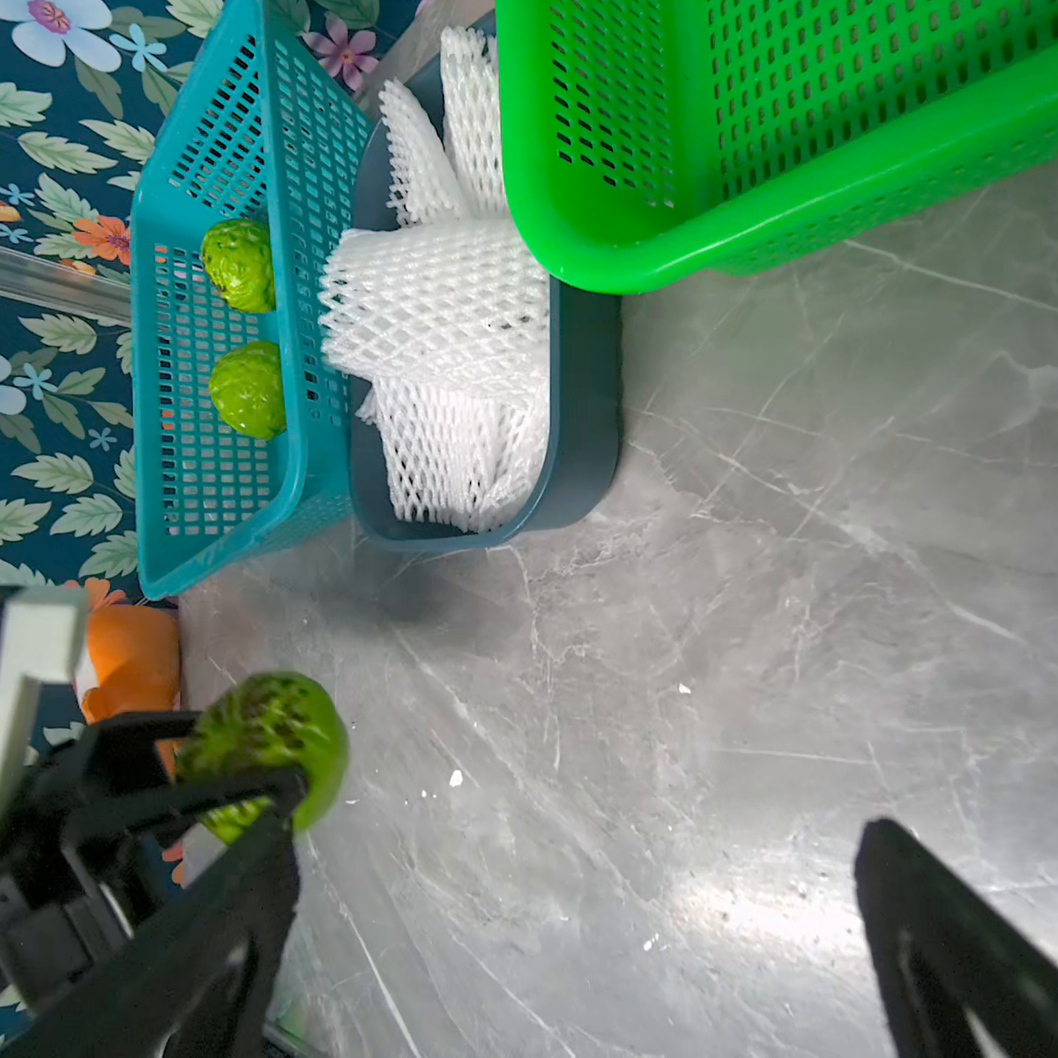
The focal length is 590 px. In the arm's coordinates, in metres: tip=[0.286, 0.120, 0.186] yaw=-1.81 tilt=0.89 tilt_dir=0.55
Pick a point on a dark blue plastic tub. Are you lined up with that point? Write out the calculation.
Dark blue plastic tub: at (582, 453)
Where the gripper would land if it went straight down: (871, 703)
Error right in the image ≈ -0.108 m
Error up in the image ≈ 0.099 m
Image right, in the arm's axes = (cos(yaw), sin(yaw)) = (cos(-1.81), sin(-1.81)) = (-0.237, -0.972)
Image up, in the arm's axes = (-sin(yaw), cos(yaw)) = (0.972, -0.237)
Move = error right * image right + error up * image up = -0.108 * (-0.237, -0.972) + 0.099 * (0.972, -0.237) = (0.122, 0.082) m
Goal = tip + move = (0.286, 0.120) + (0.122, 0.082) = (0.408, 0.202) m
Distance to move = sqrt(0.122^2 + 0.082^2) = 0.147 m
Lined up (within 0.02 m)? 0.147 >= 0.02, so no
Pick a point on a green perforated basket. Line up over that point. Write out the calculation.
Green perforated basket: at (718, 134)
Where the gripper would land if it went straight down: (871, 703)
Error right in the image ≈ -0.050 m
Error up in the image ≈ 0.237 m
Image right, in the arm's axes = (cos(yaw), sin(yaw)) = (cos(-1.81), sin(-1.81)) = (-0.237, -0.972)
Image up, in the arm's axes = (-sin(yaw), cos(yaw)) = (0.972, -0.237)
Move = error right * image right + error up * image up = -0.050 * (-0.237, -0.972) + 0.237 * (0.972, -0.237) = (0.242, -0.008) m
Goal = tip + move = (0.286, 0.120) + (0.242, -0.008) = (0.528, 0.112) m
Distance to move = sqrt(0.242^2 + (-0.008)^2) = 0.242 m
Already lined up (within 0.02 m)? 0.242 >= 0.02, so no
